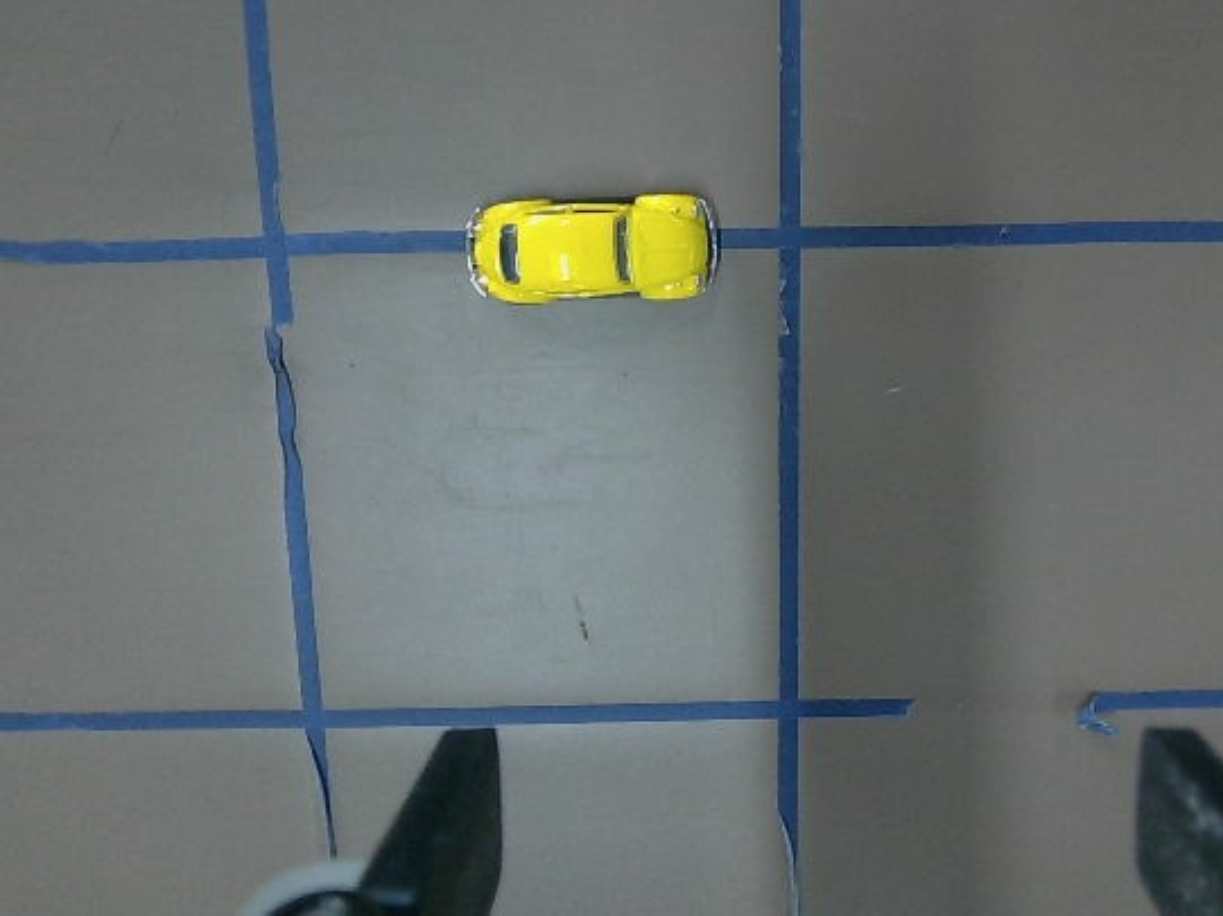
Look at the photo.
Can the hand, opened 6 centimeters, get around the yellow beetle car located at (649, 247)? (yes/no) Yes
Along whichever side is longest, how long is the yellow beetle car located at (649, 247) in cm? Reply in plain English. My estimate is 11.3 centimeters.
